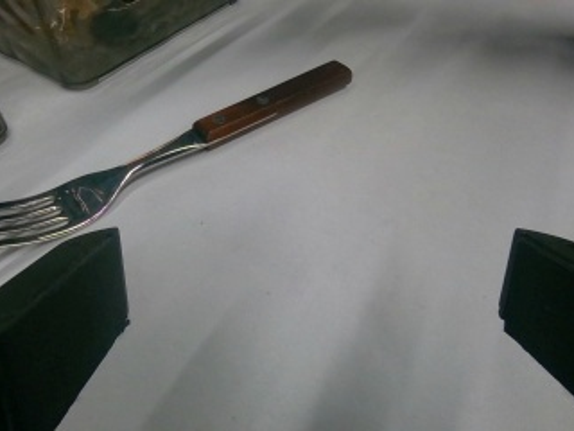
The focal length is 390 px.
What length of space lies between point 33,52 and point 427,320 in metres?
0.216

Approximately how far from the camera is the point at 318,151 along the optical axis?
19.1cm

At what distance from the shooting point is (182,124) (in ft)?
0.620

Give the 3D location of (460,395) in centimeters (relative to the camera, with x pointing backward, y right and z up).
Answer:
(-12.7, 5.6, -5.9)

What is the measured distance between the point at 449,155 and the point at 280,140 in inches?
3.49

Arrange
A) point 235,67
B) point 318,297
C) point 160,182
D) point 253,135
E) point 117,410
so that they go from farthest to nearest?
1. point 235,67
2. point 253,135
3. point 160,182
4. point 318,297
5. point 117,410

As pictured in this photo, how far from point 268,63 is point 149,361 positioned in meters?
0.181

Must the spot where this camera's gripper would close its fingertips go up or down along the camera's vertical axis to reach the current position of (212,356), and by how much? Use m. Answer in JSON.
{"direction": "down", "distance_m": 0.037}

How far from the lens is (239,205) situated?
6.42 inches

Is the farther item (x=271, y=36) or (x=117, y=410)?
(x=271, y=36)

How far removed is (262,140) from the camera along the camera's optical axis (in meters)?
0.190

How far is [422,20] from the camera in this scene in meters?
0.303

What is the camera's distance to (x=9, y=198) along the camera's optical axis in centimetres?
14.9

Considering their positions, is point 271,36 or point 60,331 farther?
point 271,36

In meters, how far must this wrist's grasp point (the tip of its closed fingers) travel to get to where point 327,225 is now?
0.051

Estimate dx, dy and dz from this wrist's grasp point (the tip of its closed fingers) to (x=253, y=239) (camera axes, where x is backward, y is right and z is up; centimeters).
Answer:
(-4.0, -2.0, -0.2)

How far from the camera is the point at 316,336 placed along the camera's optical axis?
132 millimetres

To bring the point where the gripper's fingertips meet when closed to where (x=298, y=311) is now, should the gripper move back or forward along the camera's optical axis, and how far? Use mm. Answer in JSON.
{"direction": "forward", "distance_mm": 23}

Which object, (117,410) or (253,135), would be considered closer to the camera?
(117,410)

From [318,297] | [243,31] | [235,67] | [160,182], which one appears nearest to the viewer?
[318,297]

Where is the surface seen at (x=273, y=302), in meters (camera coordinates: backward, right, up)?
(-0.138, -0.005, -0.031)

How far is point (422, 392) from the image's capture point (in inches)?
4.96

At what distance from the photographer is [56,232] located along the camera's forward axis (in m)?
0.142

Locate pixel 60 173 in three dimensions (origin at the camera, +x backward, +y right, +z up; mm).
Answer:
(-160, -95, 18)

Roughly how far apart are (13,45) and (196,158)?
0.115 meters

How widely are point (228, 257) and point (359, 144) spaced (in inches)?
3.72

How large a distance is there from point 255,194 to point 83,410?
0.098 m
